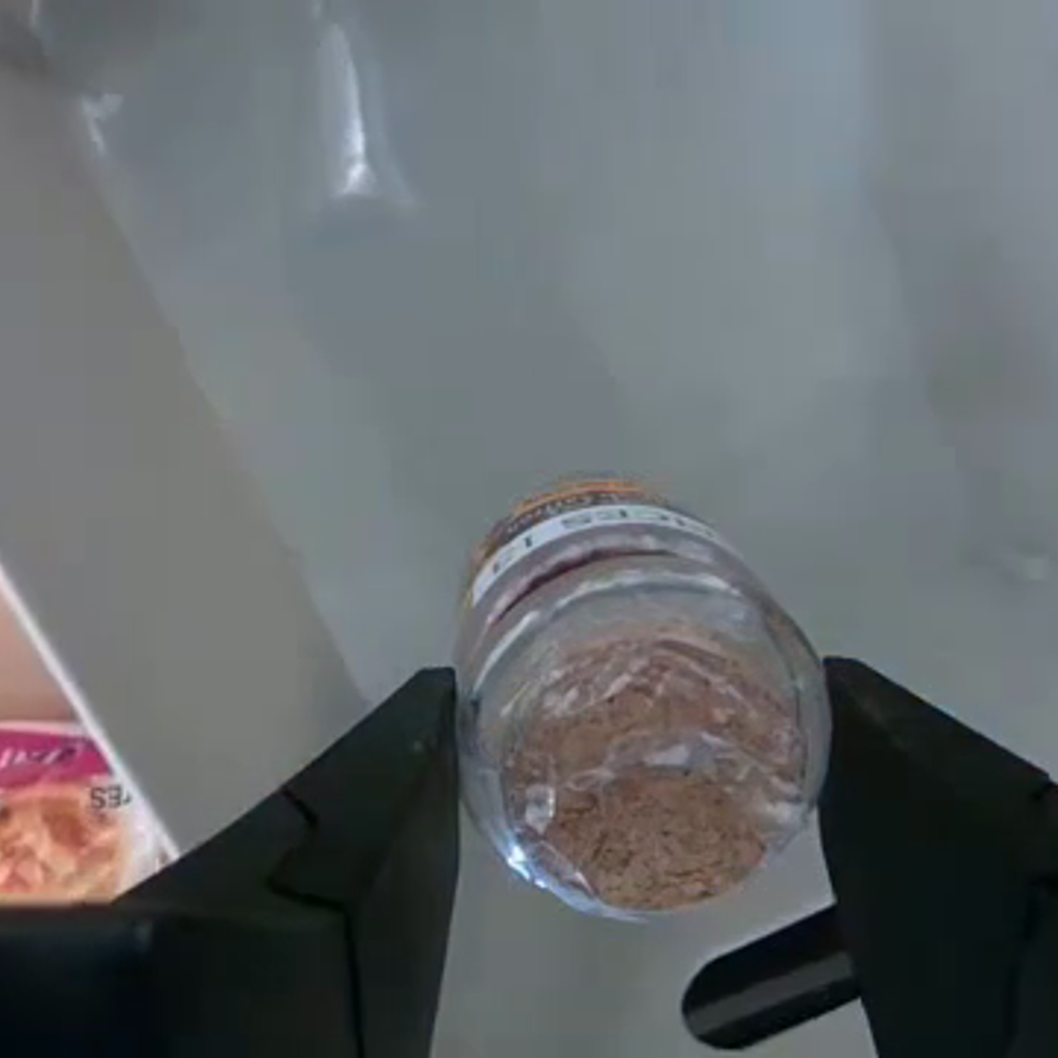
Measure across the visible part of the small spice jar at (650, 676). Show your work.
Physical size ~ 3.6 cm
Opposite edges: (476, 821), (759, 587)
Apparent size = sqrt((759 - 476)**2 + (821 - 587)**2) = 367 px
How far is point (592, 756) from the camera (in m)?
0.085
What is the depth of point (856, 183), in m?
0.165
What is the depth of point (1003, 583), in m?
0.178
